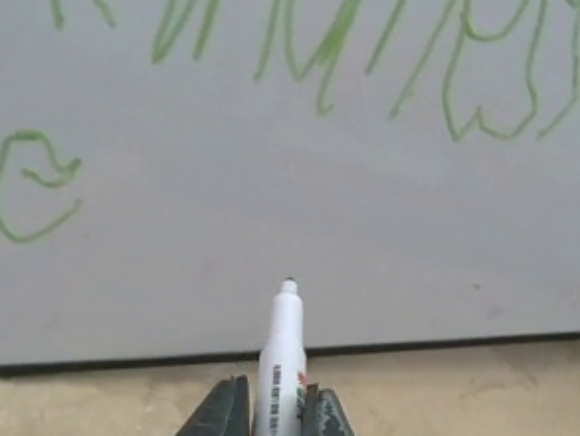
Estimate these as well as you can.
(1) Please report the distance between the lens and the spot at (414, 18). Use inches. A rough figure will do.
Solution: 10 inches
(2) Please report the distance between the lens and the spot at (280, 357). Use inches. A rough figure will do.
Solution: 6 inches
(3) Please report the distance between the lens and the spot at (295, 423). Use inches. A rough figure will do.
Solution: 5 inches
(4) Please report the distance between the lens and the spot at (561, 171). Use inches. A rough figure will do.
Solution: 13 inches
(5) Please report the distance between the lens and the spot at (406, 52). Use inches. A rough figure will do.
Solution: 10 inches
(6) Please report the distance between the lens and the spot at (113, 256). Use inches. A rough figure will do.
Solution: 11 inches
